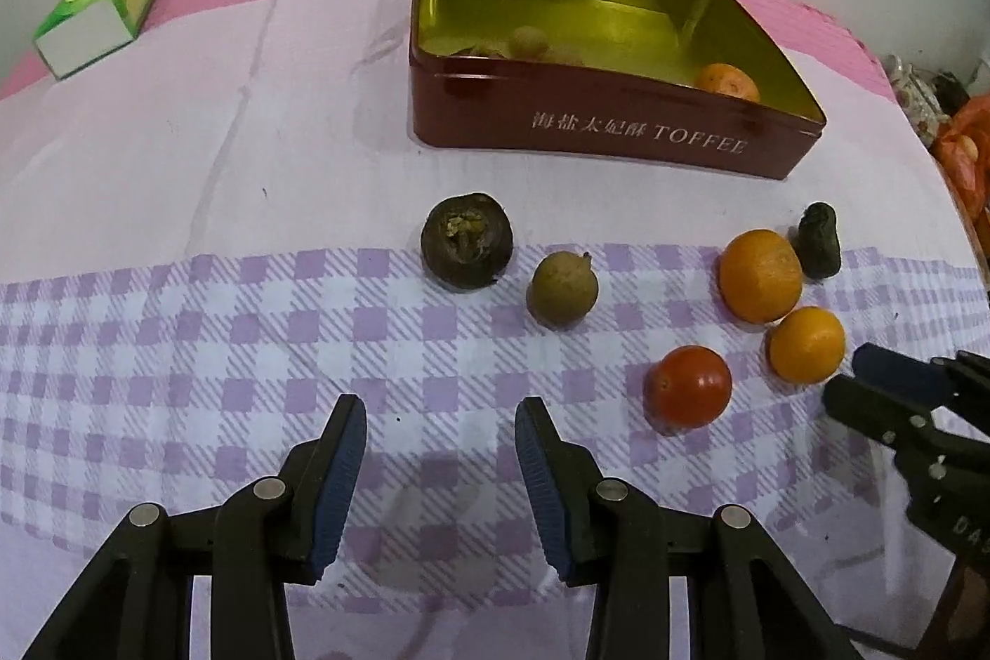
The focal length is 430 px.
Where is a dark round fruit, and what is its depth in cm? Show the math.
Location: (465, 239)
Edge pixels: (459, 196), (474, 288)
Size in the image = √((474 - 459)² + (288 - 196)²) = 93 px
Actual size ≈ 3.5 cm
Distance = focal length · actual size / size in the image = 430 · 3.5 / 93 = 16.2 cm
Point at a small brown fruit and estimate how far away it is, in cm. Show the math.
Location: (562, 292)
Edge pixels: (562, 251), (562, 326)
Size in the image = 326 - 251 = 75 px
Actual size ≈ 2.7 cm
Distance = focal length · actual size / size in the image = 430 · 2.7 / 75 = 15.5 cm
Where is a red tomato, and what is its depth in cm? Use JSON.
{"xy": [691, 381], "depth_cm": 12.7}
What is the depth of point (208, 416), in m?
0.146
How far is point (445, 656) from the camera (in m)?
0.113
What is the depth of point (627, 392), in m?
0.150
